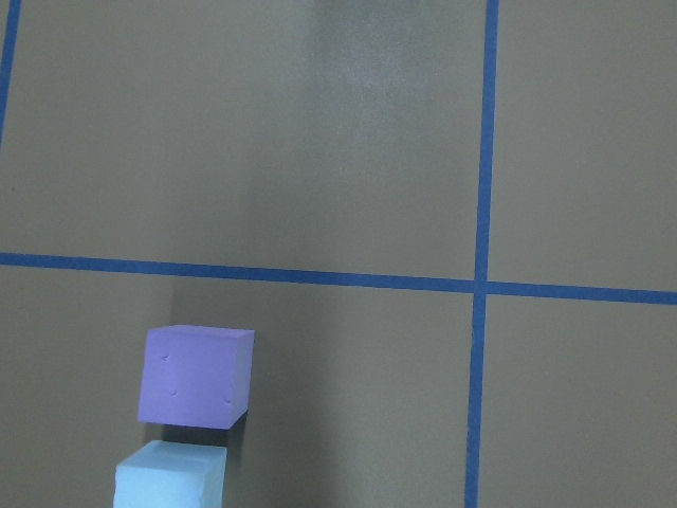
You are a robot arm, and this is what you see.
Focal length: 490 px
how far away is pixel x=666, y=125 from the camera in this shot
Around 39.0 cm.
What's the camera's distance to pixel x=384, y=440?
Around 37.4 cm.
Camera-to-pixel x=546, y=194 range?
Around 38.7 cm.
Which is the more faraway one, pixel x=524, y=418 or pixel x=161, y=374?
Pixel x=524, y=418.
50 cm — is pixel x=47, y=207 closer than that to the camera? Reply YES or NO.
YES.
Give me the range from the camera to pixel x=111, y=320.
Around 38.7 cm.
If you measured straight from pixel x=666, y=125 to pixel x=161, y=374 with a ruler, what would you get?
Around 42.7 cm.
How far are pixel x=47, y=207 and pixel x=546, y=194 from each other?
Around 40.2 cm.
